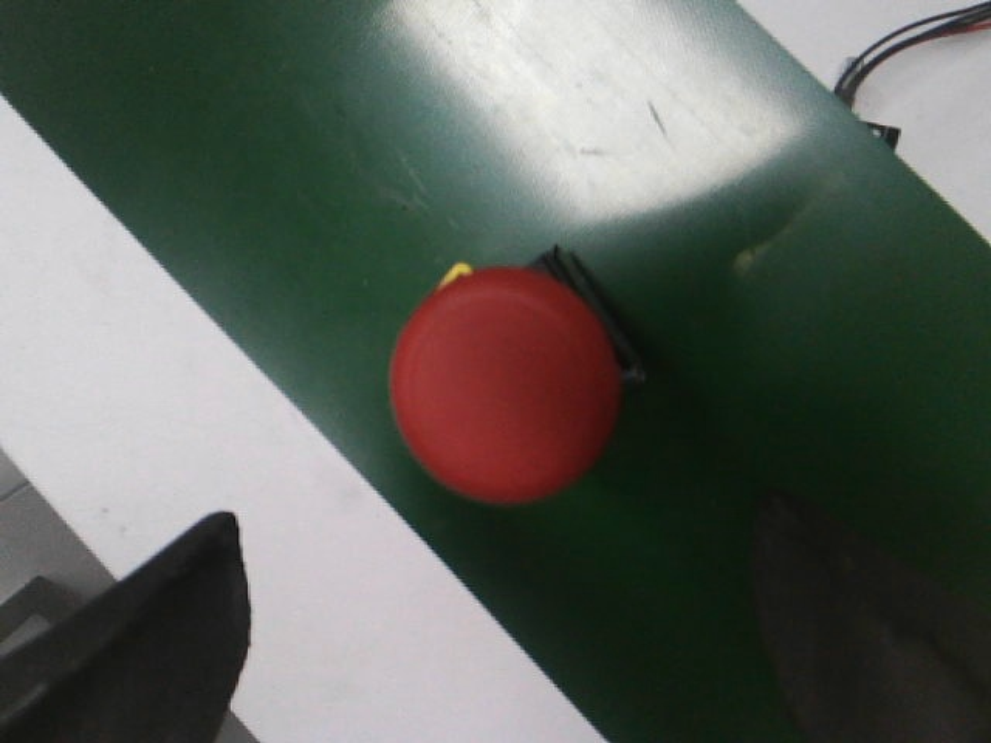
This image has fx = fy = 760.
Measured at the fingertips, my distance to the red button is 28 millimetres.
